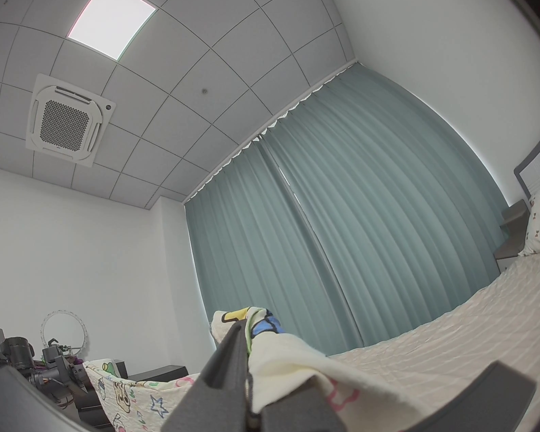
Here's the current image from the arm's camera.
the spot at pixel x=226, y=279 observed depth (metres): 2.0
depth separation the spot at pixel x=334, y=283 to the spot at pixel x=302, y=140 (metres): 0.5
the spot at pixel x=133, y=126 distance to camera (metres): 1.4
